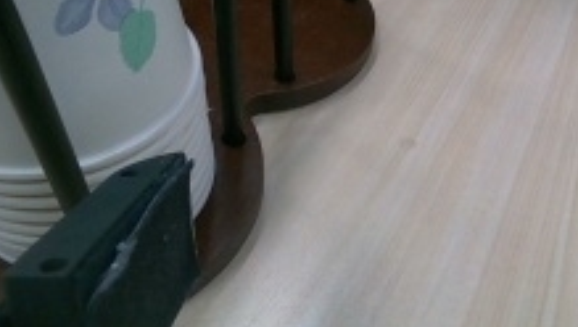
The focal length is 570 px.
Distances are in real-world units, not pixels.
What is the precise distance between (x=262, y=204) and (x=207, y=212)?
2.3cm

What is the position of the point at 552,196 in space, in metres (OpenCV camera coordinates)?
(0.097, 0.012, 0.201)

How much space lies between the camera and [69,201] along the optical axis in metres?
0.114

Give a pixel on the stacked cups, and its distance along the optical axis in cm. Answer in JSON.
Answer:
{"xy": [43, 17], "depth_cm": 11.2}

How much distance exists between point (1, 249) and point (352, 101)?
0.439 feet

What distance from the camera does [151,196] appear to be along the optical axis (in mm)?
88

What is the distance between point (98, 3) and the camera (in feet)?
0.385

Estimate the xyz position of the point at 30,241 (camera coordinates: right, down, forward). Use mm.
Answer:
(-63, 19, 148)

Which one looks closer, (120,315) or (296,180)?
(120,315)

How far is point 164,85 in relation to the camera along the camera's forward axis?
14.1 centimetres

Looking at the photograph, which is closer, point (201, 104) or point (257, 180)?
point (201, 104)

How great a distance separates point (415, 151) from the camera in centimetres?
21.6

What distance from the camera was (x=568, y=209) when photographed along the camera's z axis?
0.198 meters

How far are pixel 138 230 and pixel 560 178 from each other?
0.582 ft

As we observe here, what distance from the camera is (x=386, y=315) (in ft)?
0.566

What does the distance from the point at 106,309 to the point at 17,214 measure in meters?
0.086

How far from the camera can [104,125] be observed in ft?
0.437
